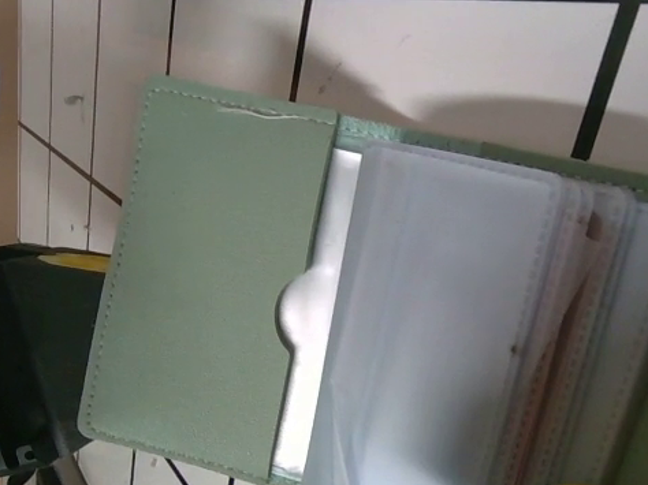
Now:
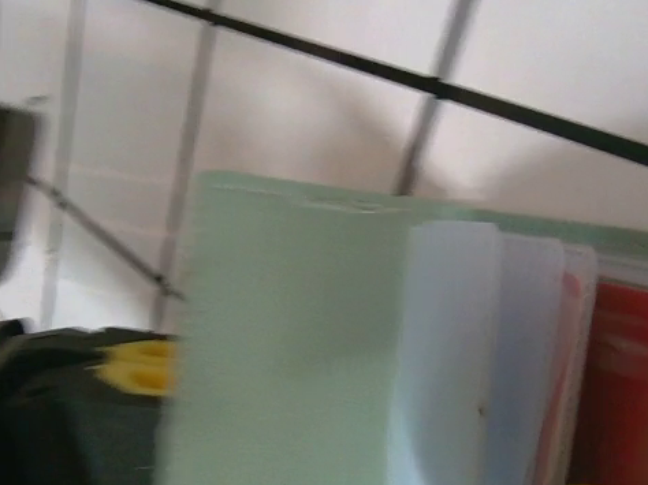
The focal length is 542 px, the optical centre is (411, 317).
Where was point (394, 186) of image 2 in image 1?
[288, 83]
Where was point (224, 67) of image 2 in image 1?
[183, 26]
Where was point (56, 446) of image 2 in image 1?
[1, 294]
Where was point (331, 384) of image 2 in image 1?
[204, 226]
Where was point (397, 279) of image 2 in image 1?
[252, 129]
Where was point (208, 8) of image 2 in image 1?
out of view
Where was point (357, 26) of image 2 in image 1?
out of view
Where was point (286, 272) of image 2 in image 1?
[165, 132]
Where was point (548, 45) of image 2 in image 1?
out of view
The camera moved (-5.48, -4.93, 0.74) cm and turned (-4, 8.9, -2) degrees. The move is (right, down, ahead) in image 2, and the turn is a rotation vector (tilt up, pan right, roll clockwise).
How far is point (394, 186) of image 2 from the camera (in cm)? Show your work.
Match in image 1: (288, 83)
Lens distortion: small
Without the rotation = (288, 83) rotated by (4, -8.9, 2) degrees = (199, 17)
Disparity in x = 199 − 394 = -195 px
Pixels from centre = 199 − 411 = -212 px
Depth = (focal length × move right − pixels from centre × move ahead) ÷ disparity = (542 × (-5.48) − (-212) × 0.74) ÷ (-195) = (-2970.16 − (-156.88)) ÷ (-195) = -2813.28 ÷ (-195) = 14.4 cm
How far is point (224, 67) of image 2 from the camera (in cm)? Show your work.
Match in image 1: (183, 26)
Lens distortion: small
Without the rotation = (183, 26) rotated by (4, -8.9, 2) degrees = (76, -63)
Disparity in x = 76 − 224 = -148 px
Pixels from centre = 76 − 411 = -335 px
Depth = (focal length × move right − pixels from centre × move ahead) ÷ disparity = (542 × (-5.48) − (-335) × 0.74) ÷ (-148) = (-2970.16 − (-247.9)) ÷ (-148) = -2722.26 ÷ (-148) = 18.4 cm
